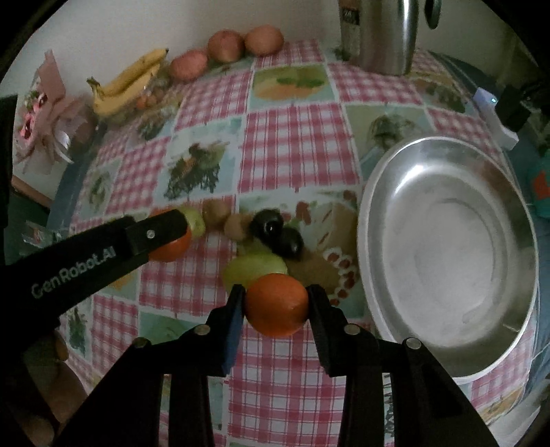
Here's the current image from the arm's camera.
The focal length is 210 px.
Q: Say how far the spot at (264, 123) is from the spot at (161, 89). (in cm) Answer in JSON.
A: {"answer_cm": 28.7}
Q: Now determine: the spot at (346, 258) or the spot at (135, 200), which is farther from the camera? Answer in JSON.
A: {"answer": "spot at (135, 200)"}
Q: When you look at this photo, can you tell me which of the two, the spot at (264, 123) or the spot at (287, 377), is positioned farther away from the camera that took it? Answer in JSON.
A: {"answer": "spot at (264, 123)"}
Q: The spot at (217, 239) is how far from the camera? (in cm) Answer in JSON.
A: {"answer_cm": 20.0}
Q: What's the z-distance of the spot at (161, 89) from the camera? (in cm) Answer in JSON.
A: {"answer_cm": 30.8}
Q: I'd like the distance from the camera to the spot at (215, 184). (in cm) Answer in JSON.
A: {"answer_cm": 21.9}
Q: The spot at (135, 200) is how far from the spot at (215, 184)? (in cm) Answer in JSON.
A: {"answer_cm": 13.4}
